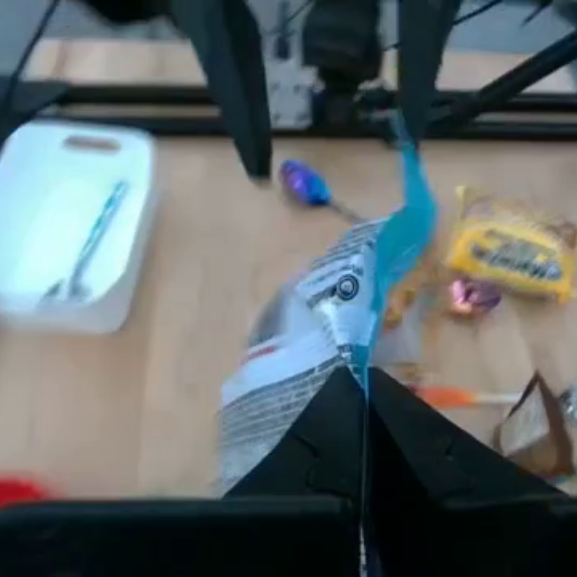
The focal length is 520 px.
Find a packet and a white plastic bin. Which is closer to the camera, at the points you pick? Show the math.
Packet: pixel (316, 330), depth: about 11.6 cm
White plastic bin: pixel (66, 161), depth: about 54.3 cm
Compare the depths: 11.6 < 54.3
Closer to the camera: packet
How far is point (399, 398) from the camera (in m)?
0.089
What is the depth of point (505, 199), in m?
0.578
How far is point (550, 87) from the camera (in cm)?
71.4
